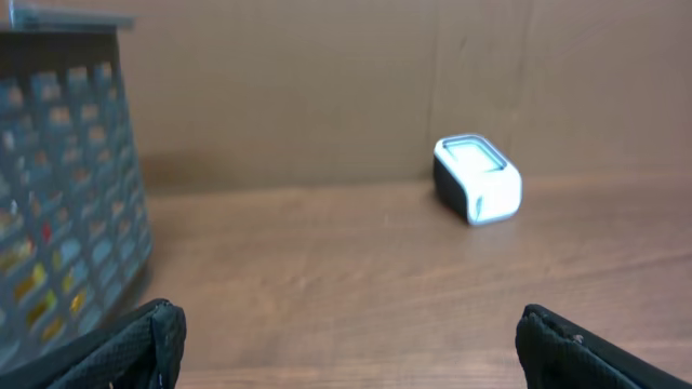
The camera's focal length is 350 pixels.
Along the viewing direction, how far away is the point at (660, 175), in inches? 23.6 inches.
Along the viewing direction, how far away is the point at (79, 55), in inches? 10.6 inches.
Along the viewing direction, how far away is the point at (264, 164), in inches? 25.0 inches.
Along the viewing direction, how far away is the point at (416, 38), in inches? 21.5 inches.
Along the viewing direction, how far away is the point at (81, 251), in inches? 10.6 inches.
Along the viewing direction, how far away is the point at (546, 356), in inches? 3.2 inches.
